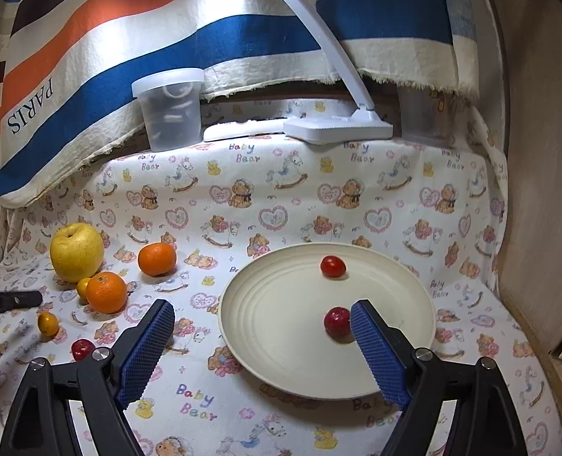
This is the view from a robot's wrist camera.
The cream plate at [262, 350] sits 18.9 cm from the camera.
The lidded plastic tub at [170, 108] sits 27.5 cm from the camera.
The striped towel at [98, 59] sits 21.6 cm from the camera.
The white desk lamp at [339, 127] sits 25.4 cm from the camera.
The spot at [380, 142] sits 27.1 cm from the camera.
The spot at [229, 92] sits 29.5 cm from the camera.
